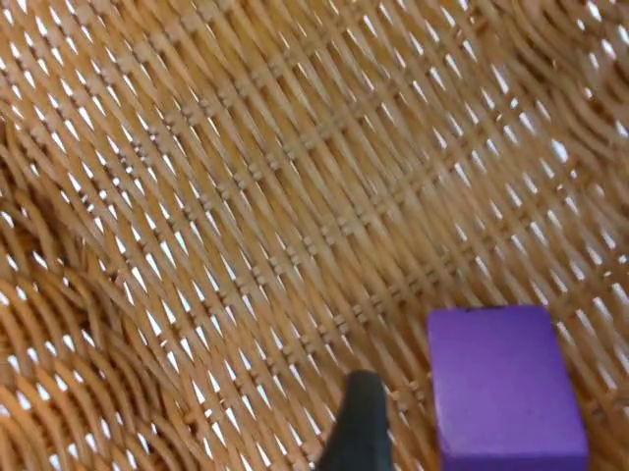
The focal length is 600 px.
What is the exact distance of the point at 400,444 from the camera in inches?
7.68

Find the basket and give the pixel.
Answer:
(247, 196)
